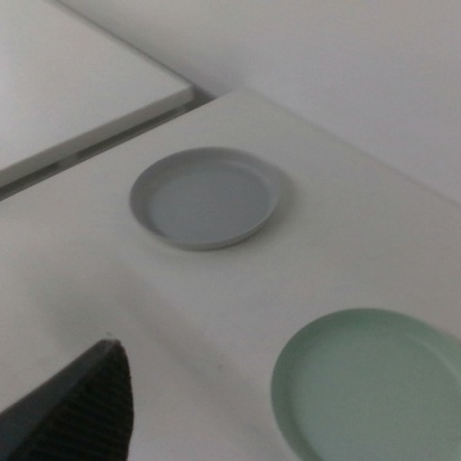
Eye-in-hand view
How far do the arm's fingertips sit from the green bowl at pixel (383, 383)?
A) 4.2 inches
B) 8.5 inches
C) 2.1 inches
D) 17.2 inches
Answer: D
